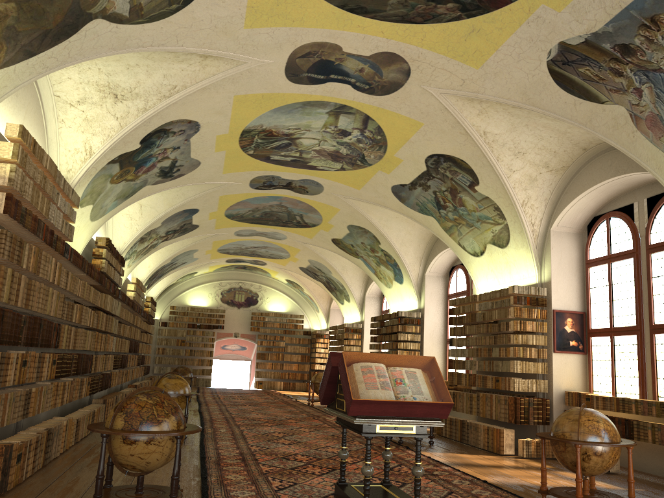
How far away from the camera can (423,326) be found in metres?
21.1

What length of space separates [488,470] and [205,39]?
9189mm

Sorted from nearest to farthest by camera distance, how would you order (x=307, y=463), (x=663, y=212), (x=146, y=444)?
(x=146, y=444) → (x=307, y=463) → (x=663, y=212)

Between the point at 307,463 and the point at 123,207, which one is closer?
the point at 307,463

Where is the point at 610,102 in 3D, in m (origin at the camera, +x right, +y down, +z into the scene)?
(4.63, -2.63, 9.56)

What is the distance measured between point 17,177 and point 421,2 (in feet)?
21.4

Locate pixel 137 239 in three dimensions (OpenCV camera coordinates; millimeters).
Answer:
(-6632, -711, 19567)

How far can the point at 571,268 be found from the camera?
543 inches

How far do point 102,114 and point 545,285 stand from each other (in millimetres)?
10525

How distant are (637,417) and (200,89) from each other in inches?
434

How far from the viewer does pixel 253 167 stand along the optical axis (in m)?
17.0

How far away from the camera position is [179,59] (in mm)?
10282

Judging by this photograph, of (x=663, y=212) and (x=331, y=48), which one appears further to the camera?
(x=663, y=212)

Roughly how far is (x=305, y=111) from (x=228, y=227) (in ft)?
40.0

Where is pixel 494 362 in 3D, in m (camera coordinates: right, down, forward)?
(3.98, 2.51, 14.09)

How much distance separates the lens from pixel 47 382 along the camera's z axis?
10.9 meters

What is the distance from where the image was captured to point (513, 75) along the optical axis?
1021 cm

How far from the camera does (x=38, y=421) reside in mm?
12186

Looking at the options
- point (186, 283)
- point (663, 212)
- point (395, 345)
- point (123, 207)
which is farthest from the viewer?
point (186, 283)

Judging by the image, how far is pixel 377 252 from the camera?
22.4 m

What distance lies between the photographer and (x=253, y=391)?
32.2 m

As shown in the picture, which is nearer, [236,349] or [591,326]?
[591,326]

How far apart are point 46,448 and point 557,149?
447 inches
